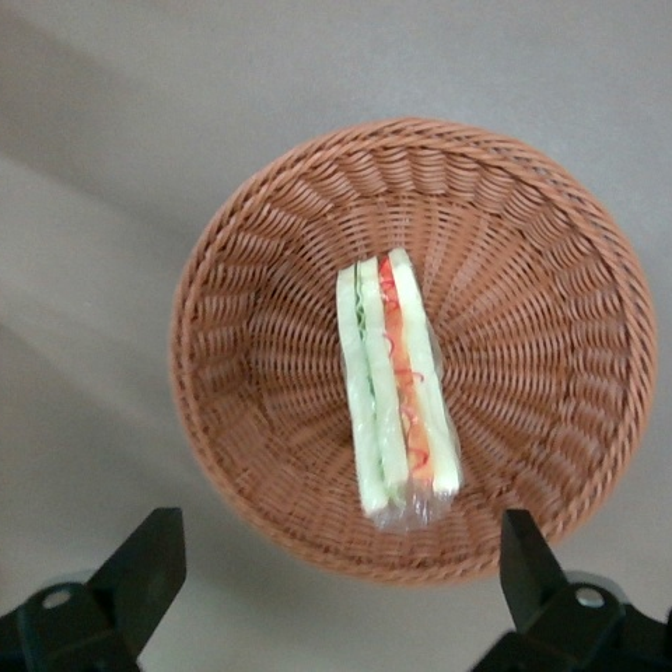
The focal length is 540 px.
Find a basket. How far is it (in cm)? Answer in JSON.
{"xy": [552, 280], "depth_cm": 35.5}
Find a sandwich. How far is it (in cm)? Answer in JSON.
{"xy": [396, 392], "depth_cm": 28.7}
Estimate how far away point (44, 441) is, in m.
0.415
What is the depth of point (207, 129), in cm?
35.1
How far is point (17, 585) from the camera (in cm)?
45.0
